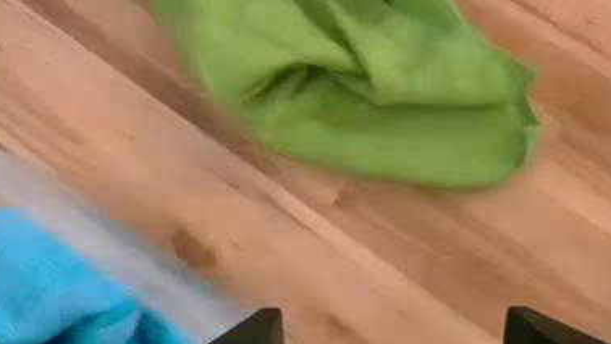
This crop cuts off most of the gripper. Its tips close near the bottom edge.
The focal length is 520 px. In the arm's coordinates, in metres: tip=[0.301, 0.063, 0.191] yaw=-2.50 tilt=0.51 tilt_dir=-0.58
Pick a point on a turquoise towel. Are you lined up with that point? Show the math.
Turquoise towel: at (28, 343)
Going straight down, the gripper lands at: (436, 310)
Gap right in the picture ~ -0.167 m
Gap up in the picture ~ -0.014 m
Picture right, in the arm's axes = (cos(yaw), sin(yaw)) = (cos(-2.50), sin(-2.50)) = (-0.801, -0.598)
Picture up, in the arm's axes = (-sin(yaw), cos(yaw)) = (0.598, -0.801)
Move = gap right * picture right + gap up * picture up = -0.167 * (-0.801, -0.598) + (-0.014) * (0.598, -0.801) = (0.125, 0.111) m
Target = tip + move = (0.301, 0.063) + (0.125, 0.111) = (0.426, 0.174) m
Distance to move = sqrt(0.125**2 + 0.111**2) = 0.167 m
Lined up (within 0.02 m)? 0.167 >= 0.02, so no
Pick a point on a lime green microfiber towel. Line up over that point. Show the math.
Lime green microfiber towel: at (333, 50)
Going straight down, the gripper lands at: (436, 310)
Gap right in the picture ~ -0.054 m
Gap up in the picture ~ 0.148 m
Picture right, in the arm's axes = (cos(yaw), sin(yaw)) = (cos(-2.50), sin(-2.50)) = (-0.801, -0.598)
Picture up, in the arm's axes = (-sin(yaw), cos(yaw)) = (0.598, -0.801)
Move = gap right * picture right + gap up * picture up = -0.054 * (-0.801, -0.598) + 0.148 * (0.598, -0.801) = (0.132, -0.086) m
Target = tip + move = (0.301, 0.063) + (0.132, -0.086) = (0.433, -0.023) m
Distance to move = sqrt(0.132**2 + (-0.086)**2) = 0.158 m
Lined up already (within 0.02 m)? 0.158 >= 0.02, so no
